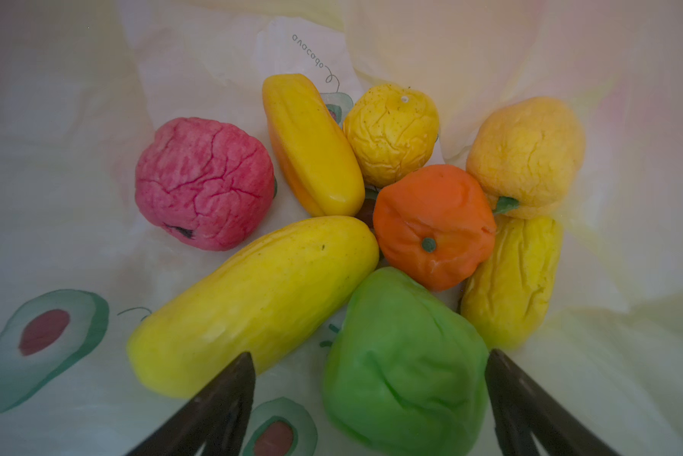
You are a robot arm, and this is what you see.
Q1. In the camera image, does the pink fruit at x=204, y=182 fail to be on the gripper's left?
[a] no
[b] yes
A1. a

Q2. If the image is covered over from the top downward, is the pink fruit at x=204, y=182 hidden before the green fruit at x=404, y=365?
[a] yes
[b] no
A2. a

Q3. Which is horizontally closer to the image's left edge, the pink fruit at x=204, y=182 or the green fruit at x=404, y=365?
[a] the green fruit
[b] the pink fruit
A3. b

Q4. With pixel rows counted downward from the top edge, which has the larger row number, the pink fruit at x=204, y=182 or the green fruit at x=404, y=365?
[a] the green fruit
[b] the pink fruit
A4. a

